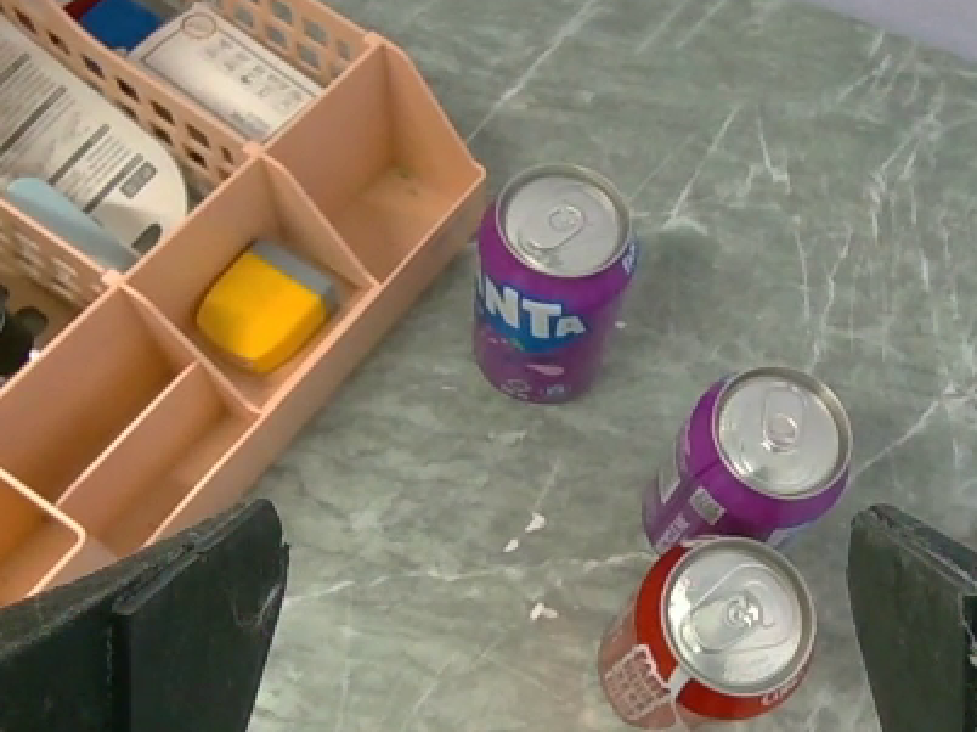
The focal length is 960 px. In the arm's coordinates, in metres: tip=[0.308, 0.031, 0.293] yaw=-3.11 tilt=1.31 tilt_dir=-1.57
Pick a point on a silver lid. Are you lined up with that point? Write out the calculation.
Silver lid: at (565, 222)
Going straight down, the gripper lands at: (501, 716)
Error right in the picture ≈ 0.012 m
Error up in the picture ≈ 0.176 m
Picture right, in the arm's axes = (cos(yaw), sin(yaw)) = (cos(-3.11), sin(-3.11)) = (-1.000, -0.032)
Picture up, in the arm's axes = (-sin(yaw), cos(yaw)) = (0.032, -1.000)
Move = error right × picture right + error up × picture up = 0.012 × (-1.000, -0.032) + 0.176 × (0.032, -1.000) = (-0.006, -0.176) m
Target = tip + move = (0.308, 0.031) + (-0.006, -0.176) = (0.302, -0.145) m
Length of the move = √((-0.006)² + (-0.176)²) = 0.176 m
Lined up (within 0.02 m)? 0.176 ≥ 0.02, so no
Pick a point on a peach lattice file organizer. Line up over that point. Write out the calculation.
Peach lattice file organizer: at (127, 434)
Going straight down, the gripper lands at: (501, 716)
Error right in the picture ≈ -0.153 m
Error up in the picture ≈ 0.094 m
Picture right, in the arm's axes = (cos(yaw), sin(yaw)) = (cos(-3.11), sin(-3.11)) = (-1.000, -0.032)
Picture up, in the arm's axes = (-sin(yaw), cos(yaw)) = (0.032, -1.000)
Move = error right × picture right + error up × picture up = -0.153 × (-1.000, -0.032) + 0.094 × (0.032, -1.000) = (0.156, -0.089) m
Target = tip + move = (0.308, 0.031) + (0.156, -0.089) = (0.464, -0.058) m
Length of the move = √(0.156² + (-0.089)²) = 0.180 m
Lined up before moving (within 0.02 m)? 0.180 ≥ 0.02, so no
